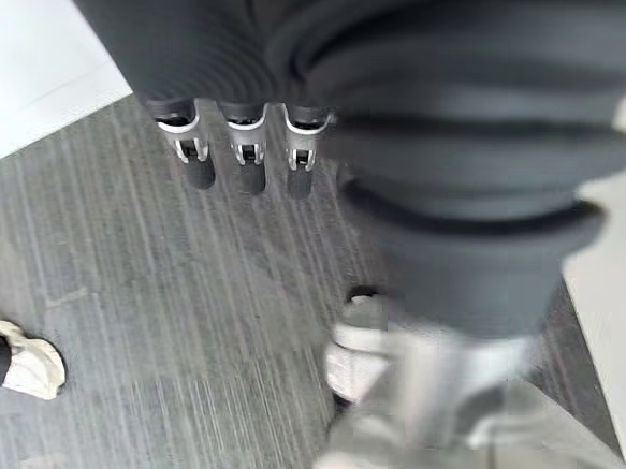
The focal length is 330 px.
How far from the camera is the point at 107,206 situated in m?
0.73

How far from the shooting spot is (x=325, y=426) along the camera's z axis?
591 millimetres

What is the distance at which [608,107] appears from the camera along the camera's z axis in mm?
70

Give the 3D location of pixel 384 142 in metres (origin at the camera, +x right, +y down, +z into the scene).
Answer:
(0.016, -0.020, 0.074)

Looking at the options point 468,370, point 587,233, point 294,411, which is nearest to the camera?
point 587,233

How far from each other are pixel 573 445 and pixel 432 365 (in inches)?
4.57

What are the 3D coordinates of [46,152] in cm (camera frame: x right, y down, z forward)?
(-61.8, -18.9, 78.2)

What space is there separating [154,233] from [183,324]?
0.20 m

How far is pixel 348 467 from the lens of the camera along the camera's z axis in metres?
0.16

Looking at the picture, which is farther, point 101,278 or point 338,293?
point 101,278

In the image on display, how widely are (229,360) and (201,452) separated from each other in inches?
7.66

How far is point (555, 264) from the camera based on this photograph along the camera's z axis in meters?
0.09

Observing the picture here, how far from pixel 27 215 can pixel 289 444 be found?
30.93 inches

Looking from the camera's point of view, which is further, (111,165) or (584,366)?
(111,165)

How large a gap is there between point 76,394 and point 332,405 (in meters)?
0.58

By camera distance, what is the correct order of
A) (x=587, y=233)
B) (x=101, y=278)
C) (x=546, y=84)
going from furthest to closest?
(x=101, y=278)
(x=587, y=233)
(x=546, y=84)

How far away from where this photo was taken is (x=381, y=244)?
0.09 meters

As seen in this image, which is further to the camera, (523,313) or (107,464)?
(107,464)

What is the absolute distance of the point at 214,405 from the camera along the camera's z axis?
2.127ft

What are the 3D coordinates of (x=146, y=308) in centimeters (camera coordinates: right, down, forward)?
(-34.9, 15.7, 69.8)

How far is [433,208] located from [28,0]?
68.7cm

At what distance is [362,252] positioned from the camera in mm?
592

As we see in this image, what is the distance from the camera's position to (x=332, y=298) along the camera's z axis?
23.68 inches
